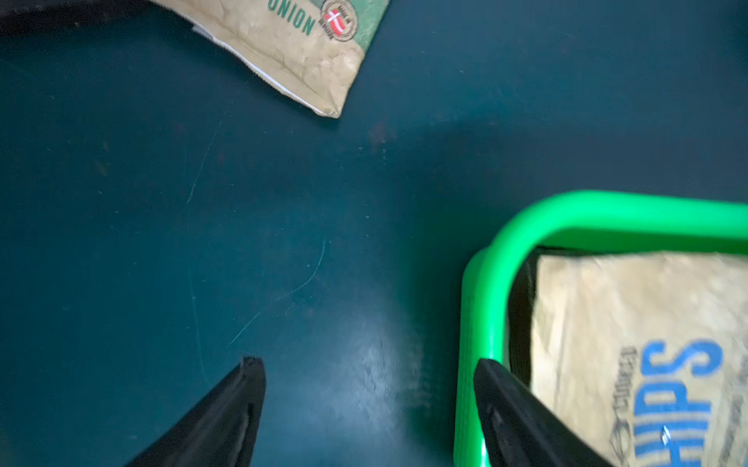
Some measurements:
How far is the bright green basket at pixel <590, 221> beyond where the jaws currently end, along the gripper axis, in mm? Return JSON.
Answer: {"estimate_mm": 71}
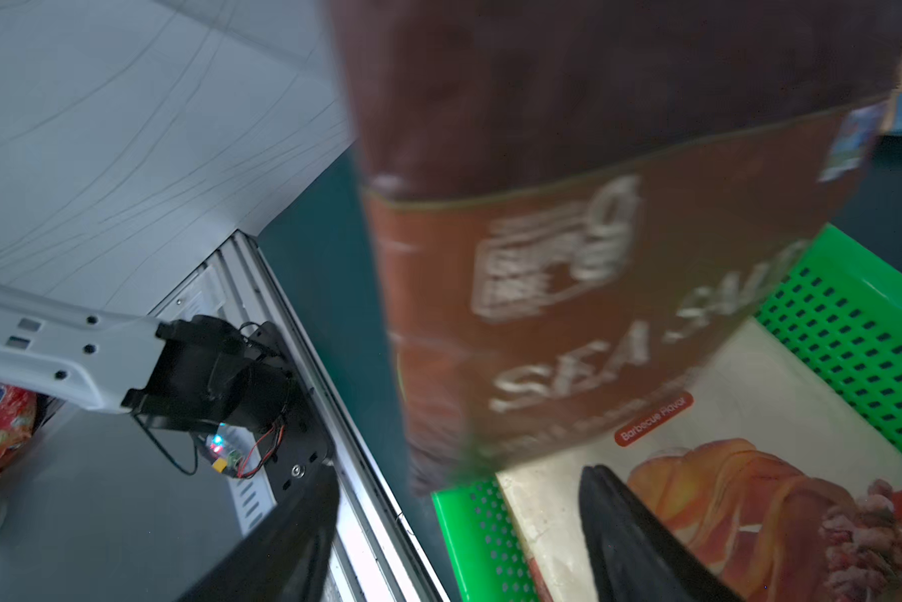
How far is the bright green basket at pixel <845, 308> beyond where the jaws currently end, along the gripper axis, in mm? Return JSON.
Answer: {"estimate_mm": 106}
